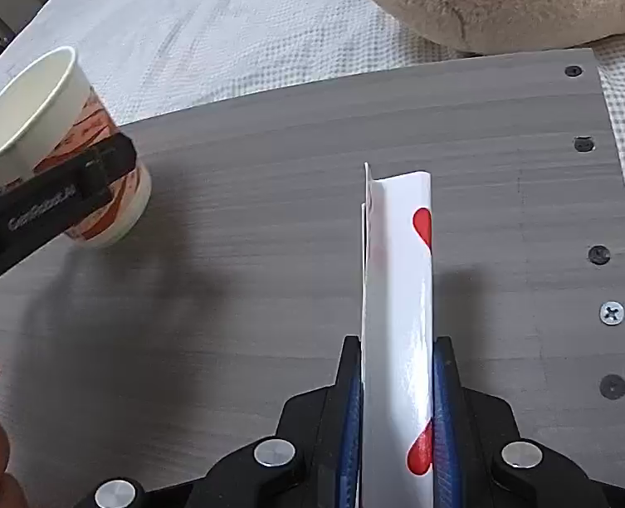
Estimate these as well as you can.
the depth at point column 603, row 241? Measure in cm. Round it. 15 centimeters.
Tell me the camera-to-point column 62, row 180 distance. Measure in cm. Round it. That's 14 centimeters.
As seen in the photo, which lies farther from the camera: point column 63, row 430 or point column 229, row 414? Point column 63, row 430, it's more distant.
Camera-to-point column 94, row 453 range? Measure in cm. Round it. That's 19 centimeters.
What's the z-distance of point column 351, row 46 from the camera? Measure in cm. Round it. About 44 centimeters.
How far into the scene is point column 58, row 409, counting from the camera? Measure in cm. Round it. I'd say 21 centimeters.
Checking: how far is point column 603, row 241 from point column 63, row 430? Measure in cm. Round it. 23 centimeters or so.
